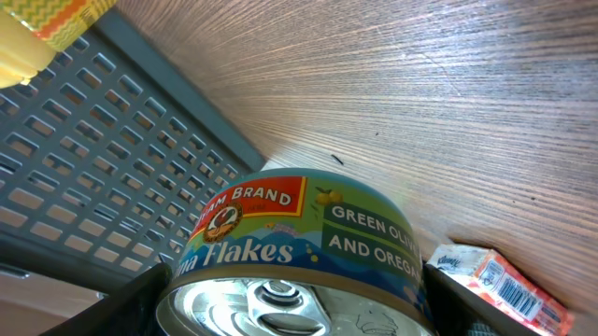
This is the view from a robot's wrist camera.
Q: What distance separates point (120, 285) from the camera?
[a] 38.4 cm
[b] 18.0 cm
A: a
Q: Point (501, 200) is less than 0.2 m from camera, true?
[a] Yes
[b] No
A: a
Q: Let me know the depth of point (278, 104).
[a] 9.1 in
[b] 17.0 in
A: a
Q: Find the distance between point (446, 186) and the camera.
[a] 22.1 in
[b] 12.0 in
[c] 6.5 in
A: c
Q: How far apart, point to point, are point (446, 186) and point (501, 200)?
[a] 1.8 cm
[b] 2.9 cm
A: b
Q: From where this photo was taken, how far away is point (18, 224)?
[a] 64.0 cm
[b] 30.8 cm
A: b
